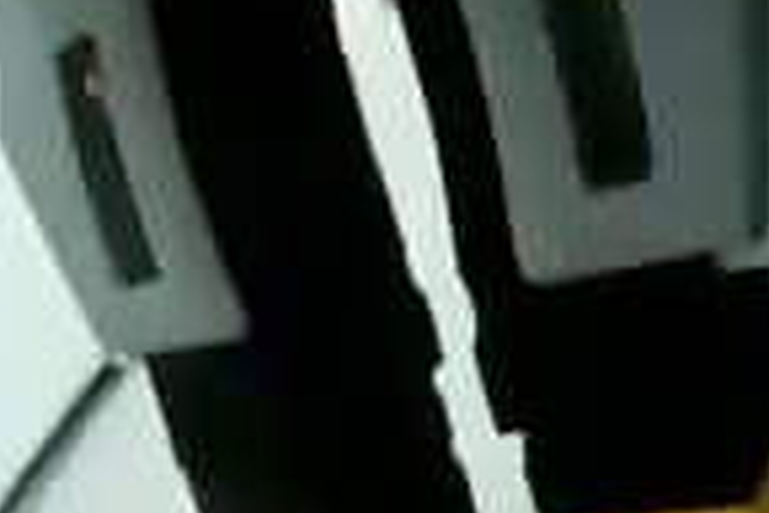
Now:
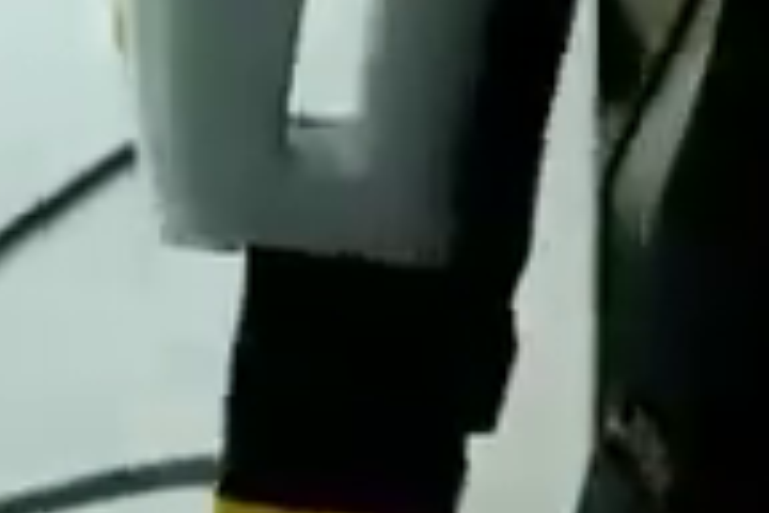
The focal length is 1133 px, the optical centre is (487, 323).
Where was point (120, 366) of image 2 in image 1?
hidden
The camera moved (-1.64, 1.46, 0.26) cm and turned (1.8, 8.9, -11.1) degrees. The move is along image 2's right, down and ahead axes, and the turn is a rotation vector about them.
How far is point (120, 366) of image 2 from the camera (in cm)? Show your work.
Same point in image 1: hidden, so can't triangulate
Estimated depth ≈ 28.4 cm
